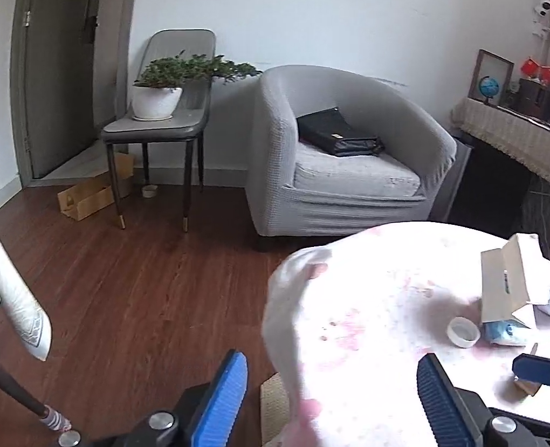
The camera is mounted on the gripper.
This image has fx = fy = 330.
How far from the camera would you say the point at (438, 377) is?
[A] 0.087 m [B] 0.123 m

A

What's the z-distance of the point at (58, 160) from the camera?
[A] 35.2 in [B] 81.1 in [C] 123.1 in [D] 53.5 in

B

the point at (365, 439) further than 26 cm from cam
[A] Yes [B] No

B

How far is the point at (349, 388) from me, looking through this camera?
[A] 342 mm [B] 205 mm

B

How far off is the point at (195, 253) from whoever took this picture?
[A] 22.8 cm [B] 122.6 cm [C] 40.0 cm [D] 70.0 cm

B

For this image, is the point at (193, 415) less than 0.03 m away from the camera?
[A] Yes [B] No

B

